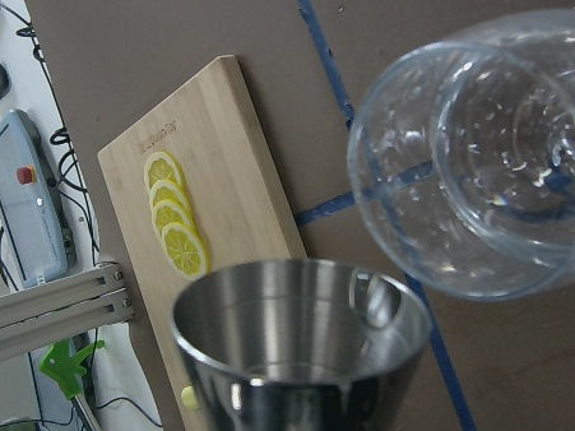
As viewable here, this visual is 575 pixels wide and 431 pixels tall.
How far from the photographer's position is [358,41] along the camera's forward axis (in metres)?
0.388

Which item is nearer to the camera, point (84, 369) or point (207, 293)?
point (207, 293)

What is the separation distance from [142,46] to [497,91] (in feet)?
1.539

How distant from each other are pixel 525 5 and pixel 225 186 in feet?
0.863

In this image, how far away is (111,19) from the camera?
58.4 centimetres

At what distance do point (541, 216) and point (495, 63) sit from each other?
3.9cm

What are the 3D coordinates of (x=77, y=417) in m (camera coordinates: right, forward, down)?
(-0.374, 1.047, 0.359)

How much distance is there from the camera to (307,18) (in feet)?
1.353

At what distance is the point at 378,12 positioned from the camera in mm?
373

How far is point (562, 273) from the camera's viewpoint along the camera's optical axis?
13.8 cm

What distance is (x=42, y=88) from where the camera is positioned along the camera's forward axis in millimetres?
943

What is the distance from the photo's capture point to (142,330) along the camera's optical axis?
0.657m

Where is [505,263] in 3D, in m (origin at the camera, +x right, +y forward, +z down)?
(0.052, 0.148, 0.011)

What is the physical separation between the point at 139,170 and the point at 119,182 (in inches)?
1.82

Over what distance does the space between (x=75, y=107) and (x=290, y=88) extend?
0.347 m

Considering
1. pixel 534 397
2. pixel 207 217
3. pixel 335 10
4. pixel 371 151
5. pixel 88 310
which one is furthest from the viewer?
pixel 88 310

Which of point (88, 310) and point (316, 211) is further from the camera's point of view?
point (88, 310)

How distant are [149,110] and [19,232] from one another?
2.093ft

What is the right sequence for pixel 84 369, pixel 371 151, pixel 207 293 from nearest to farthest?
pixel 371 151 → pixel 207 293 → pixel 84 369

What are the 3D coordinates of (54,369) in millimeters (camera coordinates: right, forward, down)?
(-356, 894, 235)

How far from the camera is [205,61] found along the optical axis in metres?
0.498

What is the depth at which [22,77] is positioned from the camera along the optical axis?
99.0cm

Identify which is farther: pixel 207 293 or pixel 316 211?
pixel 316 211
